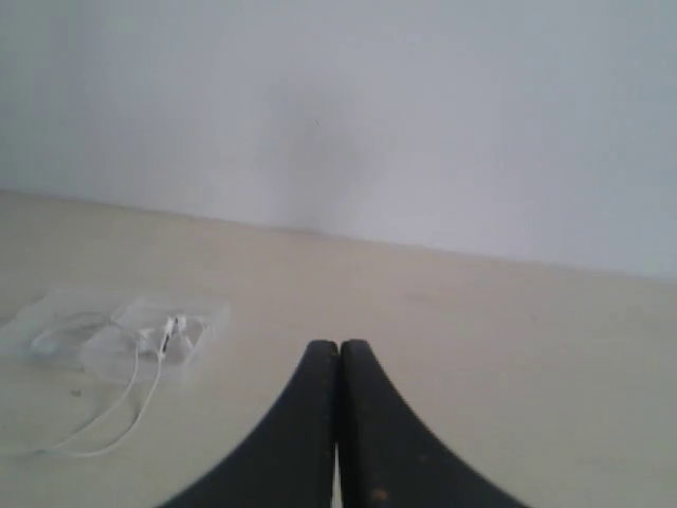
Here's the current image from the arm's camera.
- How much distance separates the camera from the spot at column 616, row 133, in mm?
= 590
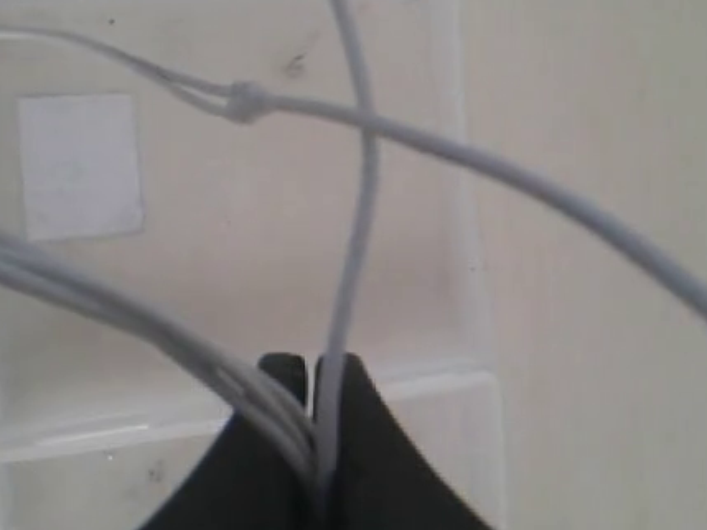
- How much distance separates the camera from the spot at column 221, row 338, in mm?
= 186
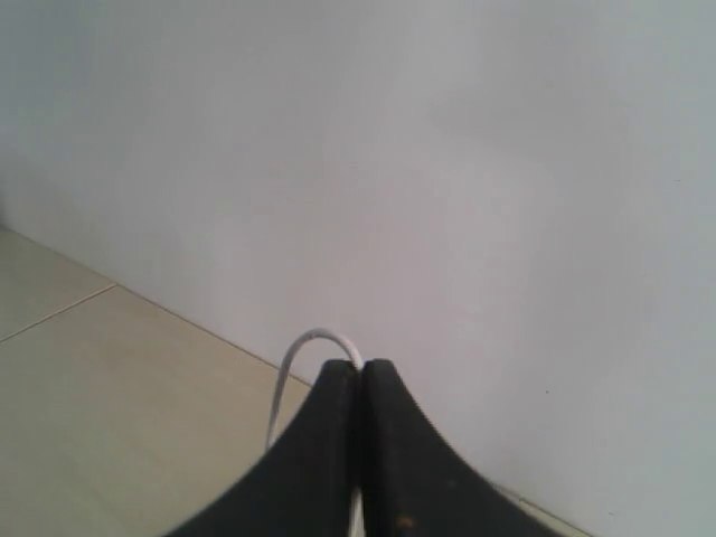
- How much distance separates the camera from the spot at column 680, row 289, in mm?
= 458
